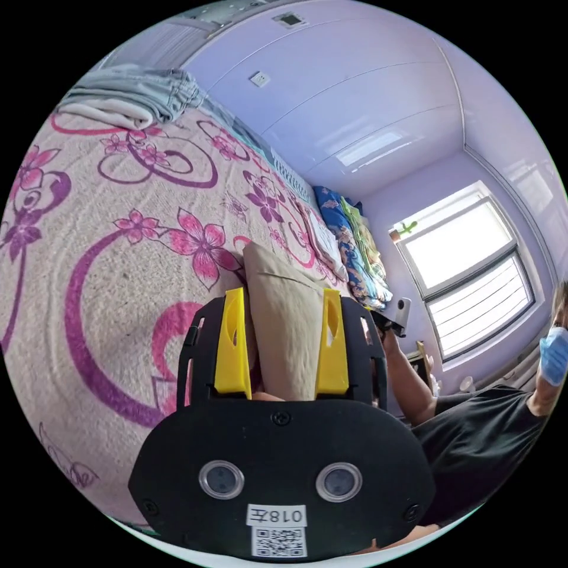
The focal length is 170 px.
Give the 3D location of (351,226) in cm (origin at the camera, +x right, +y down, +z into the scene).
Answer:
(57.6, -54.8, 134.1)

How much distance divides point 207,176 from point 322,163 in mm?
1564

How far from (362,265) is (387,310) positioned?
0.77m

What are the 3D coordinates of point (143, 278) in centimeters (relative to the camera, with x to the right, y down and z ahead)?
(-15.8, -1.1, 14.4)

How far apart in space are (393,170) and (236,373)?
2423 mm

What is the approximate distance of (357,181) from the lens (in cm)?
160.9

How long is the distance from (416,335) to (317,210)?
153.7cm

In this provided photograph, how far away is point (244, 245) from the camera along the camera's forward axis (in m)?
0.34

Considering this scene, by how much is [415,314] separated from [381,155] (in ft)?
5.70

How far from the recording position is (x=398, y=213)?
5.155 feet

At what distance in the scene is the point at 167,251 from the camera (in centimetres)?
18.4

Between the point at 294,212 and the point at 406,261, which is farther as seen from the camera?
the point at 406,261

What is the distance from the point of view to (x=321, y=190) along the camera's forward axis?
1520mm

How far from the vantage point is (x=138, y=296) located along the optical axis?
0.13 meters

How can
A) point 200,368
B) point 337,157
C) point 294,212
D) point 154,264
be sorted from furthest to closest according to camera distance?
point 337,157 > point 294,212 > point 154,264 > point 200,368

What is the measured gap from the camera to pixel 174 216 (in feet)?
0.70

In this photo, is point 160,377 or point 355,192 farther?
point 355,192

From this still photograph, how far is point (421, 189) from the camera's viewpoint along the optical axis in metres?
1.38

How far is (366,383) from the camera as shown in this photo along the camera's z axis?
61 mm

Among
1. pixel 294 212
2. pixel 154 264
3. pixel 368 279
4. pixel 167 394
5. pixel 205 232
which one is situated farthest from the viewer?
pixel 368 279

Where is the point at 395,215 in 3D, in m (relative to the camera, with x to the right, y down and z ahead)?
(1.291, -0.871, 1.592)

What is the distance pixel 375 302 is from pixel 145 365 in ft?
4.46

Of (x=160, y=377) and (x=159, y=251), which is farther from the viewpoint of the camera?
(x=159, y=251)
